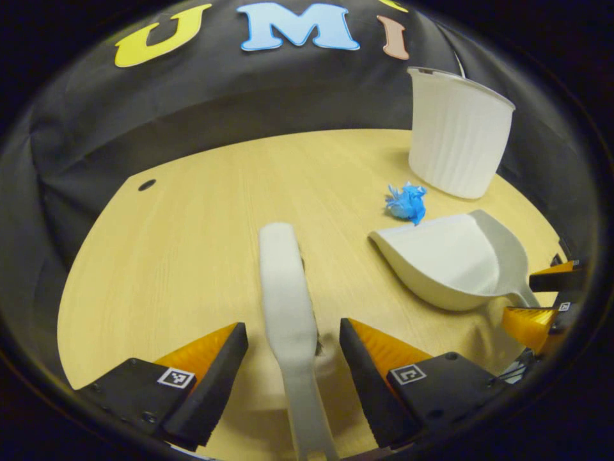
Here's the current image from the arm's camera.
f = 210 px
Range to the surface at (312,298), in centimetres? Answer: 20.4 cm.
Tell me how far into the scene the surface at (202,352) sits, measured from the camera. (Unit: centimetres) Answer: 9.0 cm.
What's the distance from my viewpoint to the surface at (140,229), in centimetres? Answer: 28.6 cm.
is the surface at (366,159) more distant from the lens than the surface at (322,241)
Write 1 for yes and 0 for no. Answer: 1
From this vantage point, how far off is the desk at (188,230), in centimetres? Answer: 28.1 cm.
